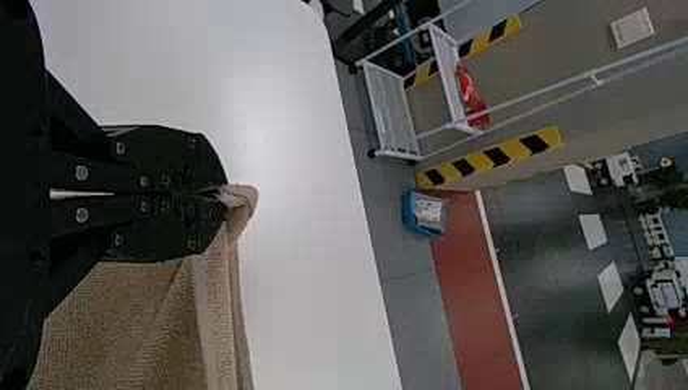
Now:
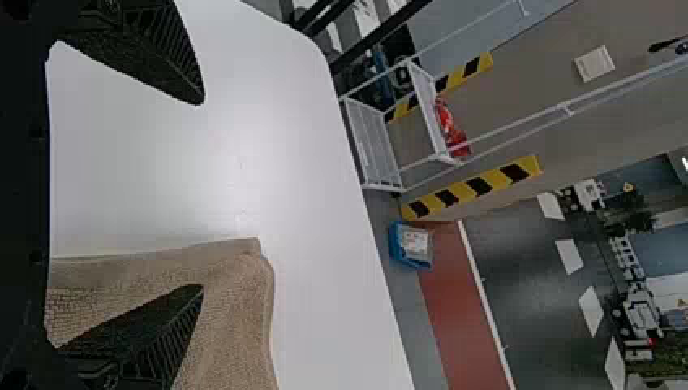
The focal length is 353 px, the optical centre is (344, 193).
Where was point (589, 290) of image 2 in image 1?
[611, 266]
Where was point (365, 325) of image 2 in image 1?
[347, 283]
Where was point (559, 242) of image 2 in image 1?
[583, 217]
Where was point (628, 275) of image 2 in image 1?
[656, 253]
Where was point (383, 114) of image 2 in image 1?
[403, 80]
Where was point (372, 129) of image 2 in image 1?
[391, 96]
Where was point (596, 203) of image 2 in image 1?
[628, 178]
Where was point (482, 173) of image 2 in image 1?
[501, 143]
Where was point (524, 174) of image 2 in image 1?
[545, 146]
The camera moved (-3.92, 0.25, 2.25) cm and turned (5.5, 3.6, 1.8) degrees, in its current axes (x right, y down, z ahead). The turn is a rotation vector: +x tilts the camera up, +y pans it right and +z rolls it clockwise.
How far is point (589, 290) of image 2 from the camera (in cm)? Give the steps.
Match in image 1: (611, 266)
Lens distortion: small
With the camera's turn undone = (611, 266) rotated by (-5.5, -3.6, -1.8) degrees = (586, 290)
Shift in x = 586 - 589 = -3 px, too small to triangulate
Estimated depth: about 630.3 cm
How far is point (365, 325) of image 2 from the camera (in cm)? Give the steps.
Match in image 1: (347, 283)
Lens distortion: small
With the camera's turn undone = (347, 283) rotated by (-5.5, -3.6, -1.8) degrees = (328, 320)
Shift in x = 328 - 365 = -37 px
Pixels from centre = 328 - 344 = -16 px
Depth = (focal length * move right - pixels from centre * move ahead) / shift = (353 * (-3.92) - (-16) * 2.25) / (-37) = (-1383.76 - (-36)) / (-37) = -1347.76 / (-37) = 36.4 cm
